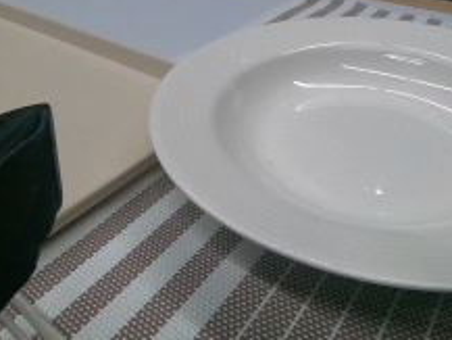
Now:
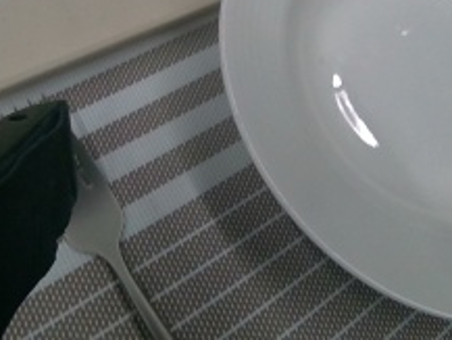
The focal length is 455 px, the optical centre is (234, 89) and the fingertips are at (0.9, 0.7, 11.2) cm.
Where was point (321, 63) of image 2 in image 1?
[271, 165]
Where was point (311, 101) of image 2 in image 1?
[275, 187]
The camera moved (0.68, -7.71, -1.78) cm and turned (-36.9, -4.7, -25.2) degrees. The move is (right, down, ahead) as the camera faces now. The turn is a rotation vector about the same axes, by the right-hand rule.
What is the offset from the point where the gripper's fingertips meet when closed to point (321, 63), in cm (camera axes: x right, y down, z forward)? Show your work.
Match in image 1: (271, 165)
Lens distortion: small
With the camera's turn undone = (271, 165) rotated by (36.9, 4.7, 25.2) degrees = (345, -117)
Shift in y = -117 − 63 = -180 px
Pixels from centre = -117 − 89 = -206 px
Depth = (focal length × move down − pixels from centre × move ahead) ÷ shift = (455 × (-7.71) − (-206) × (-1.78)) ÷ (-180) = (-3508.05 − 366.68) ÷ (-180) = -3874.73 ÷ (-180) = 21.5 cm
Right of the camera = (x − centre x) × depth ÷ focal length = (321 − 234) × 21.5 ÷ 455 = 4.1 cm
Down from the camera = (y − centre y) × depth ÷ focal length = (63 − 89) × 21.5 ÷ 455 = -1.2 cm
Offset = (right, down, depth) − fingertips = (4.1, -1.2, 21.5) − (0.9, 0.7, 11.2) = (3.2, -1.9, 10.3) cm
Between the fingers? no
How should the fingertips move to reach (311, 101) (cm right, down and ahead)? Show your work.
Match in image 1: (275, 187)
Lens distortion: small
With the camera's turn undone = (275, 187) rotated by (36.9, 4.7, 25.2) degrees = (336, -92)
Shift in y = -92 − 101 = -193 px
Pixels from centre = -92 − 89 = -181 px
Depth = (focal length × move down − pixels from centre × move ahead) ÷ shift = (455 × (-7.71) − (-181) × (-1.78)) ÷ (-193) = (-3508.05 − 322.18) ÷ (-193) = -3830.23 ÷ (-193) = 19.8 cm
Right of the camera = (x − centre x) × depth ÷ focal length = (311 − 234) × 19.8 ÷ 455 = 3.4 cm
Down from the camera = (y − centre y) × depth ÷ focal length = (101 − 89) × 19.8 ÷ 455 = 0.5 cm
Offset = (right, down, depth) − fingertips = (3.4, 0.5, 19.8) − (0.9, 0.7, 11.2) = (2.5, -0.2, 8.6) cm
Between the fingers? no
